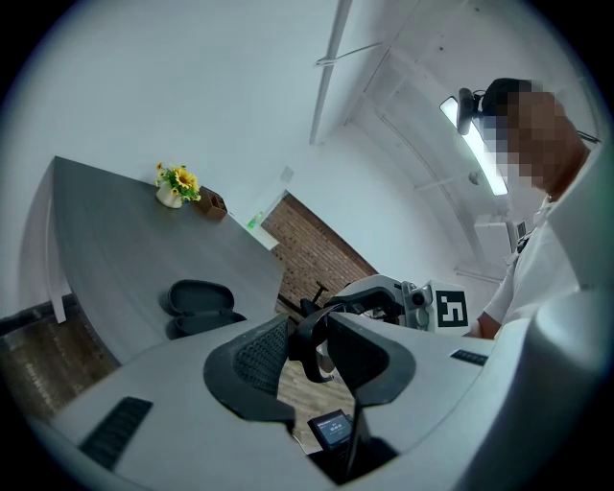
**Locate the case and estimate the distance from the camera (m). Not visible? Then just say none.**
<200, 306>, 0.24 meters

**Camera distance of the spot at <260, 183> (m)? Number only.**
1.51

